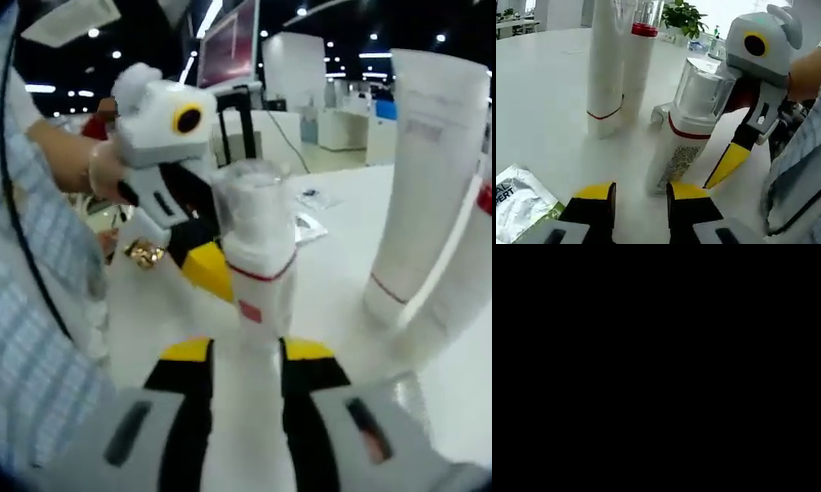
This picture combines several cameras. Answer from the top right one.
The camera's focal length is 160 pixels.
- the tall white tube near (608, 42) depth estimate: 12 cm
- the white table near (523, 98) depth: 20 cm
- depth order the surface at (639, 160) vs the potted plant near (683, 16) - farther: the potted plant near (683, 16)
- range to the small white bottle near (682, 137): 10 cm
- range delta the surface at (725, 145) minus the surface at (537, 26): -152 cm
